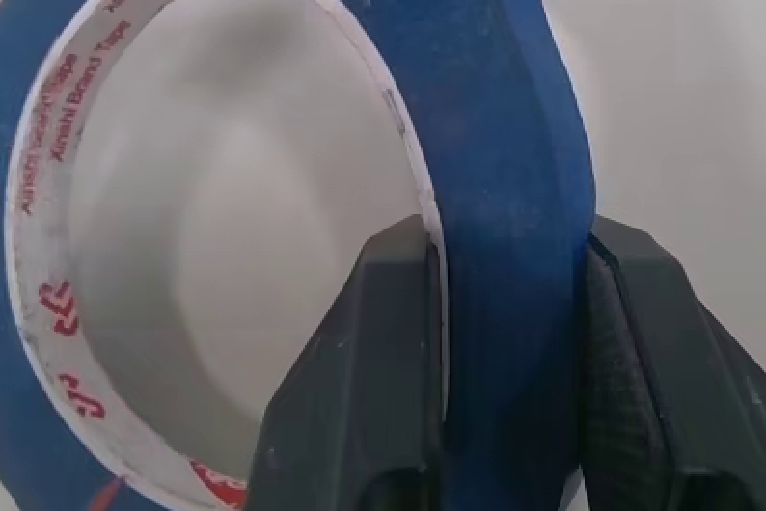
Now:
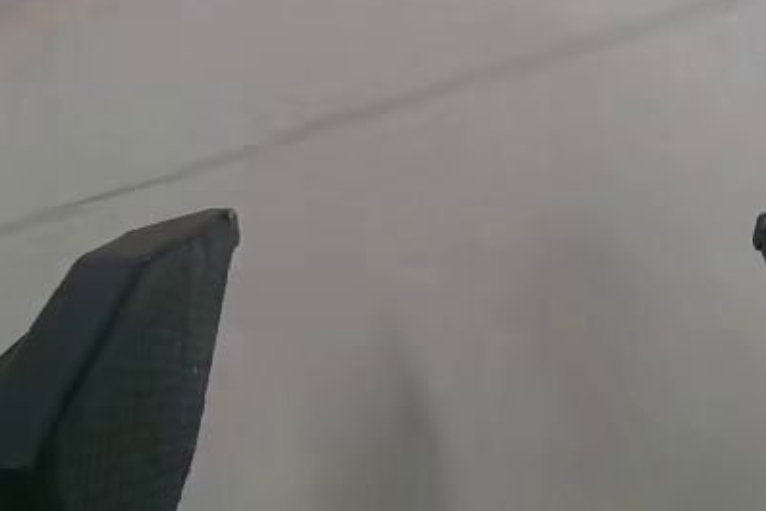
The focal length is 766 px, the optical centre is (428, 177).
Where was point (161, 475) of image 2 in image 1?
on the gripper
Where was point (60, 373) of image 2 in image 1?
on the gripper
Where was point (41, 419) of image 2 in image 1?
on the gripper
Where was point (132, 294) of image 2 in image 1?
on the gripper
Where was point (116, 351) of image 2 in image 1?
on the gripper
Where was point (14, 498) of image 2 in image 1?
on the gripper
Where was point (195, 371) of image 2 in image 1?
on the gripper
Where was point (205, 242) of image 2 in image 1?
on the gripper
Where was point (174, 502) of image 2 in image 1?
on the gripper
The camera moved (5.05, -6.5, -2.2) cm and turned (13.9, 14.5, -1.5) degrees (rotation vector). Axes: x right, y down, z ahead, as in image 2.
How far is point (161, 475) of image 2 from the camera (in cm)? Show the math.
Same point in image 1: it moves with the camera, so can't triangulate
Depth by eye ≈ 7.5 cm
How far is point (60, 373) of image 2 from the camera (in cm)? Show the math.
Same point in image 1: it moves with the camera, so can't triangulate
Depth by eye ≈ 6.1 cm
